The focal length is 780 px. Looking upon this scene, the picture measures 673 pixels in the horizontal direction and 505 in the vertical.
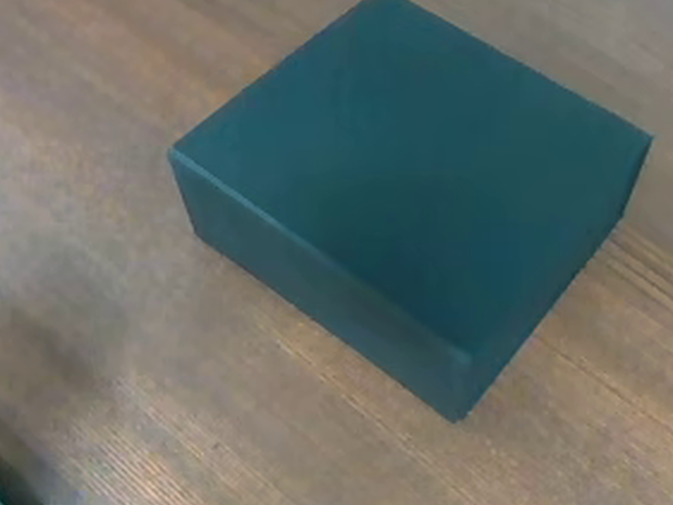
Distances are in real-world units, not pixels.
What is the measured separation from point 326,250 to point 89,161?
228 mm

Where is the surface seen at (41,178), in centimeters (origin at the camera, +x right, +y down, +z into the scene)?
(-18.9, -4.8, 54.7)

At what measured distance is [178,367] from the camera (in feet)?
1.519

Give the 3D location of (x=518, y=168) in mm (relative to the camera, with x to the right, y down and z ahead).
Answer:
(100, -46, 417)

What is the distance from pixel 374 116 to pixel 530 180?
9.6 cm

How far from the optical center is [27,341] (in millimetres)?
480

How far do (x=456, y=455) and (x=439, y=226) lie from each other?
127 mm

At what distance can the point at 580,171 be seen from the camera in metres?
0.413

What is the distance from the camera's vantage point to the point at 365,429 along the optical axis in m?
0.431

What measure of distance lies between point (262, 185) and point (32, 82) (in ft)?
0.858

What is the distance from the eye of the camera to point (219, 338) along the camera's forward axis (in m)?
0.471

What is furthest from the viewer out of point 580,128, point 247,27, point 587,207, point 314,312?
point 247,27

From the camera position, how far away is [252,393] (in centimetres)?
44.9

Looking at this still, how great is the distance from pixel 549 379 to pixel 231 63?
0.331 meters

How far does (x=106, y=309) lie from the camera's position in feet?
1.598

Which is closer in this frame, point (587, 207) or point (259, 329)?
point (587, 207)

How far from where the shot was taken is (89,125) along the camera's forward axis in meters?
0.570

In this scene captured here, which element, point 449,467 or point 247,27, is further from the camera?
point 247,27

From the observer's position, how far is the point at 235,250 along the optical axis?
0.478 m

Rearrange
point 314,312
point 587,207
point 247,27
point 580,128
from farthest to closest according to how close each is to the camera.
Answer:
1. point 247,27
2. point 314,312
3. point 580,128
4. point 587,207

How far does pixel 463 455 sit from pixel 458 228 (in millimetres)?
126

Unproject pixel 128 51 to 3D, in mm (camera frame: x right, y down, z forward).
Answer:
(-150, -148, 608)
